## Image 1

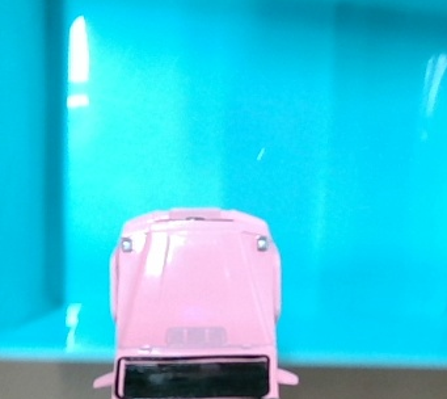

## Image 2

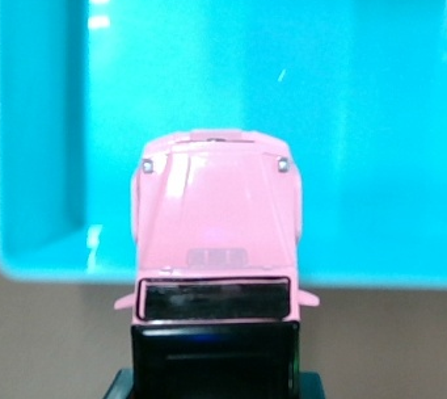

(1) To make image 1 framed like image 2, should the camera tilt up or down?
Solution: down
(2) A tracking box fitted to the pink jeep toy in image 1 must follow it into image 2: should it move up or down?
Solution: up
